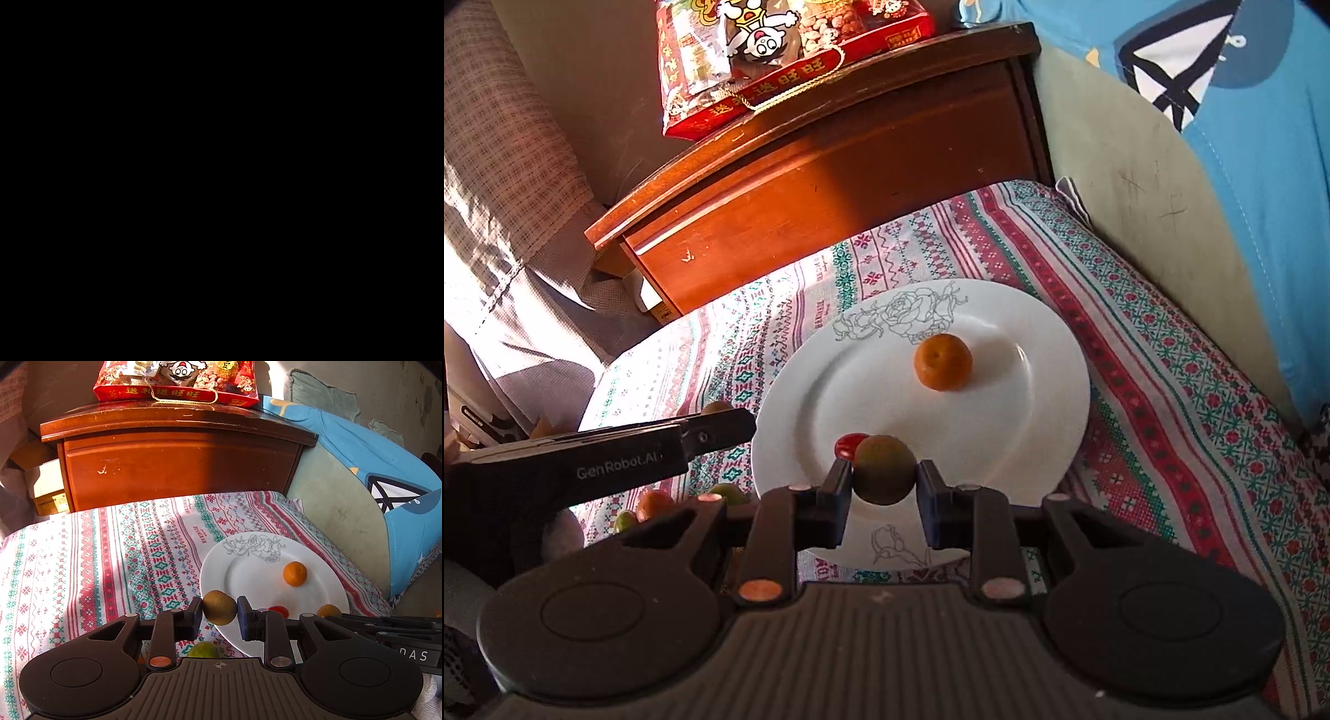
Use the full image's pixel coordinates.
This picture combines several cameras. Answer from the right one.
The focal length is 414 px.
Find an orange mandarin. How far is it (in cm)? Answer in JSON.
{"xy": [942, 362], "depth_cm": 22.2}
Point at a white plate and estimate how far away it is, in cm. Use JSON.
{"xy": [1026, 409], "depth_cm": 20.5}
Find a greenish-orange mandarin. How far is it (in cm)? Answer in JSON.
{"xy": [885, 468], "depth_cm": 13.5}
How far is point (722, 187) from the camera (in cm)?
34.9
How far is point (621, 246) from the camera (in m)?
0.388
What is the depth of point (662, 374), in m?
0.393
